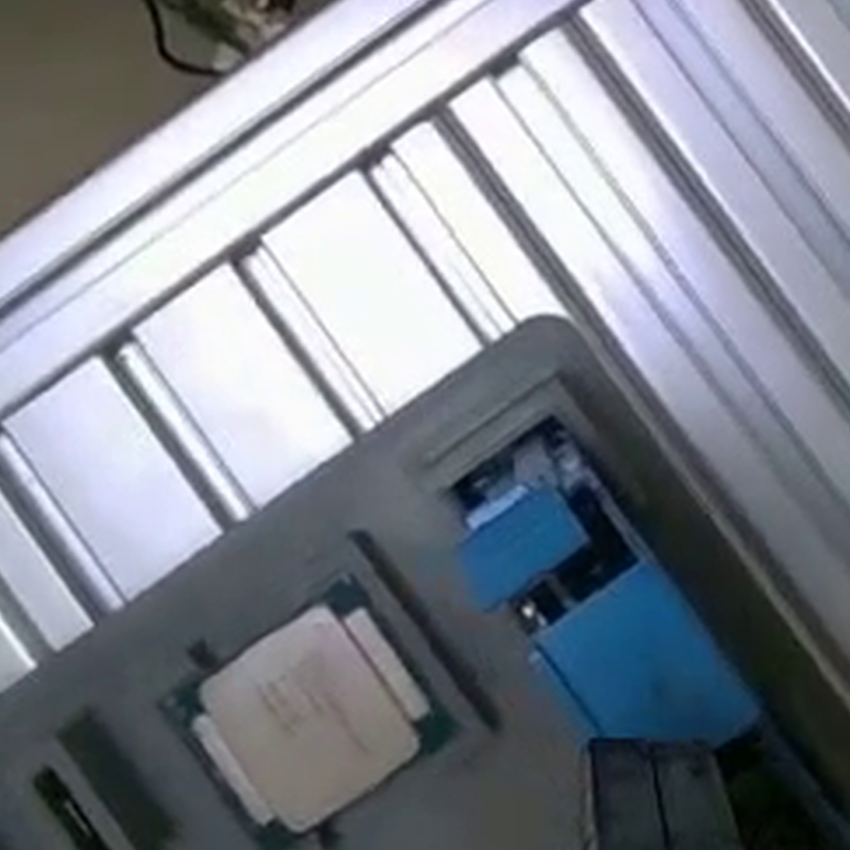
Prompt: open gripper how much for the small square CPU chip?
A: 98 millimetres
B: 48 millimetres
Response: B

